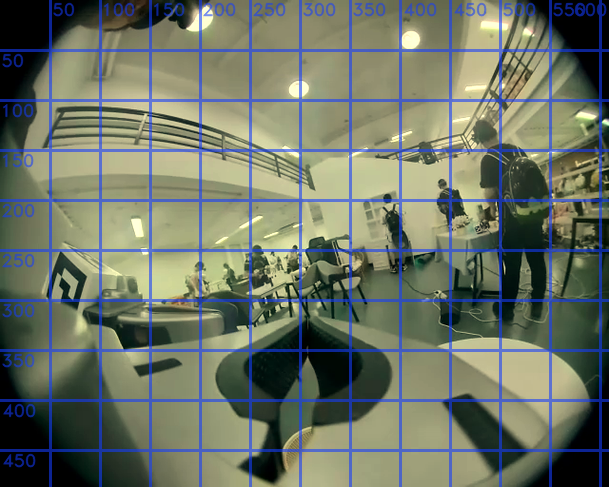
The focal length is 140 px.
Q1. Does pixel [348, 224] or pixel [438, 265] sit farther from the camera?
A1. pixel [348, 224]

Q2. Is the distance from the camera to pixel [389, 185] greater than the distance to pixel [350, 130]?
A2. no

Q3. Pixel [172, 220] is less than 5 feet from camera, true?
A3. no

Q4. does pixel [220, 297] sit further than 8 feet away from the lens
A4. no

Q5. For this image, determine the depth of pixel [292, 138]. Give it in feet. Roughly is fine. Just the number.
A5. 19

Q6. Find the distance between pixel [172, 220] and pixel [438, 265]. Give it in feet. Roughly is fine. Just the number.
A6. 22

